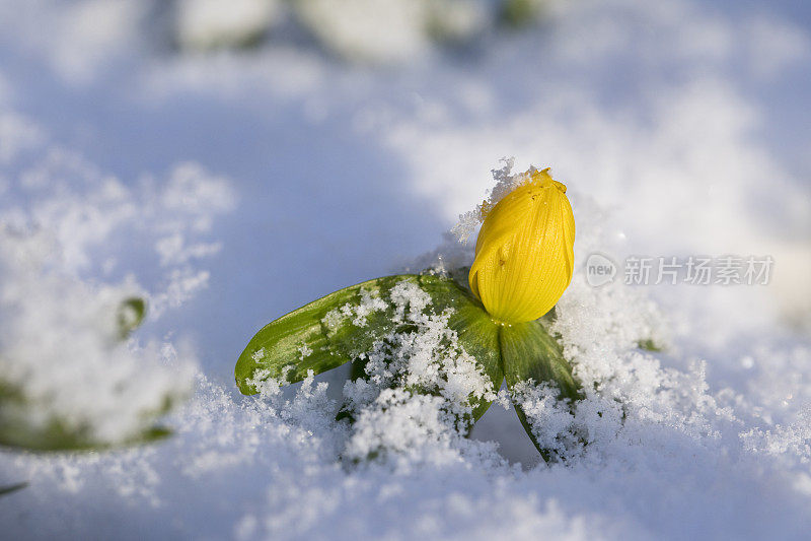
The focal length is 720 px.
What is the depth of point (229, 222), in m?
0.128
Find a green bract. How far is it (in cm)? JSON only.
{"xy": [383, 318], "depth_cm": 9.2}
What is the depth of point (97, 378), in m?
0.063
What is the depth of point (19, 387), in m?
0.063
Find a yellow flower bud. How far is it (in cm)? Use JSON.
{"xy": [525, 250], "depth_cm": 9.1}
